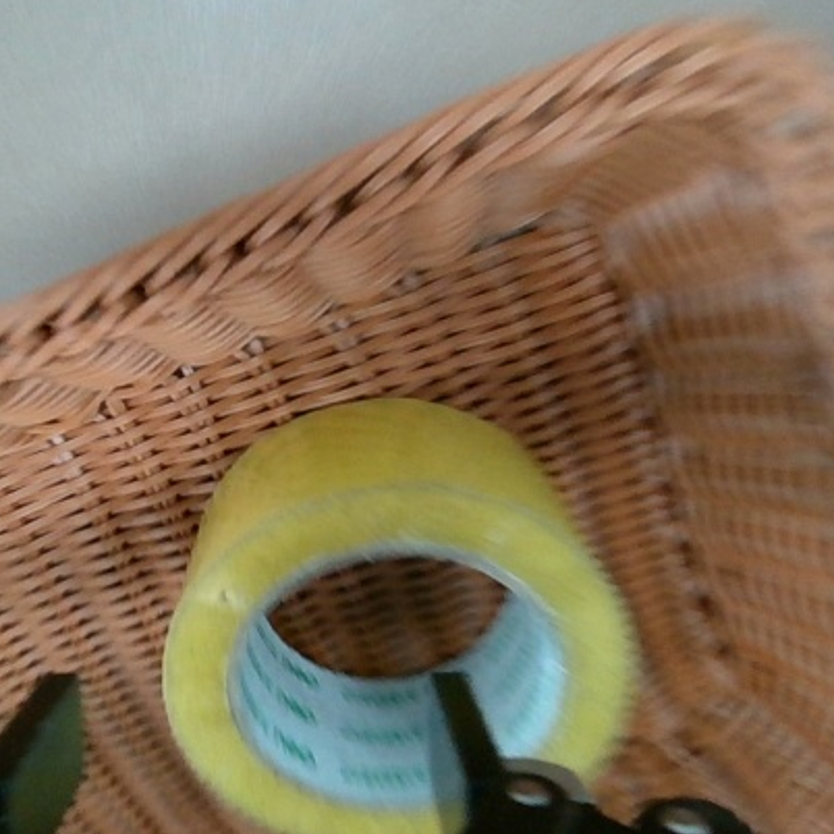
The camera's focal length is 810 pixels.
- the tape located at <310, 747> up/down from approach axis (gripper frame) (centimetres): 3.2 down
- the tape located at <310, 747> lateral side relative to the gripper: right
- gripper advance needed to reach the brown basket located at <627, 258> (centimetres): 4.7
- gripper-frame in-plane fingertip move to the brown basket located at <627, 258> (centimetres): 9.2 right and 9.5 up
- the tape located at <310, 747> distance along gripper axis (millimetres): 43
